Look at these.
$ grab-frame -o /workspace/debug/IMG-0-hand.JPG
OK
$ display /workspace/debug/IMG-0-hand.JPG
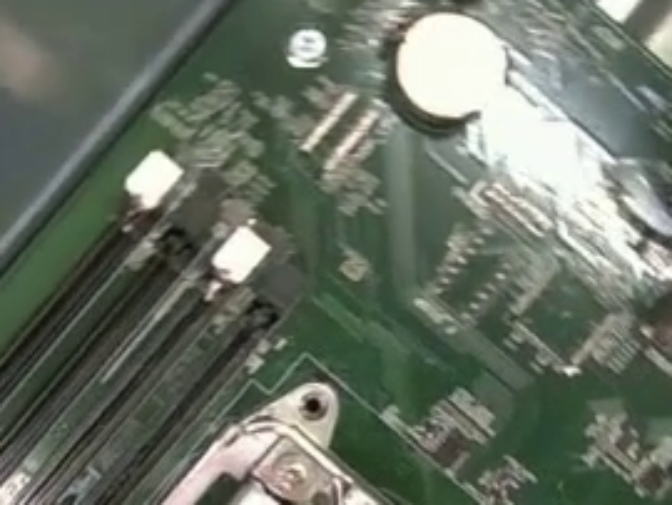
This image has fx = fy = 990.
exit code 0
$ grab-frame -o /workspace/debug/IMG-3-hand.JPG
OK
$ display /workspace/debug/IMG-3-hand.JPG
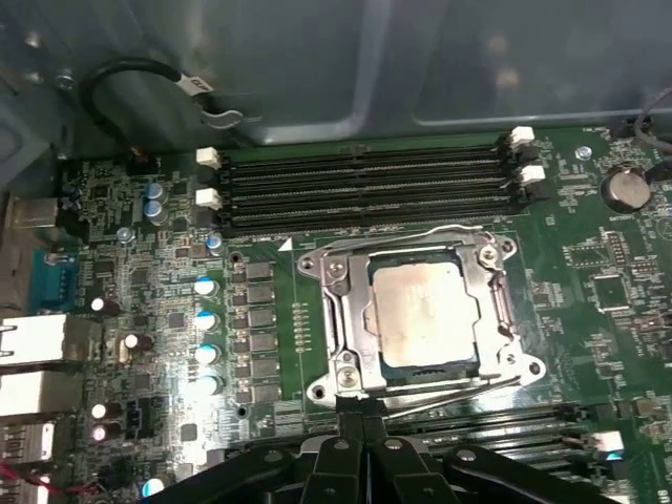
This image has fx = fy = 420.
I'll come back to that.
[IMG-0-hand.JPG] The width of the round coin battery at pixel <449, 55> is 2.2 centimetres.
